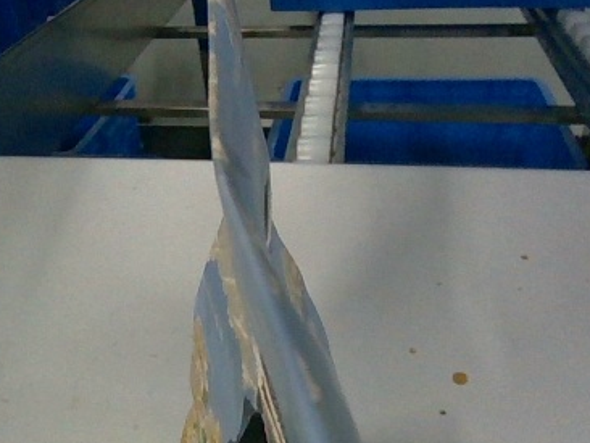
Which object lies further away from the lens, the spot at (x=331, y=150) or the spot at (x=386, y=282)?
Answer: The spot at (x=331, y=150).
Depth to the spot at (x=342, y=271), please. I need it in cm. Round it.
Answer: 26cm.
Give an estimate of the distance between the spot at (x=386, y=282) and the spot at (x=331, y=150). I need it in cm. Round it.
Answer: 20cm.
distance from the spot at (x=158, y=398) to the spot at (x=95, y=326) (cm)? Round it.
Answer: 4cm.
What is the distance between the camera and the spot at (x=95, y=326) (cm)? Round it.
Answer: 24cm.
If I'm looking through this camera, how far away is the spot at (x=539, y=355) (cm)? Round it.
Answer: 23cm.
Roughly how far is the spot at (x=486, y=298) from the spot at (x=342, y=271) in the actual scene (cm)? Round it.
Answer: 5cm.
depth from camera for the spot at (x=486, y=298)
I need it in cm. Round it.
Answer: 25cm.
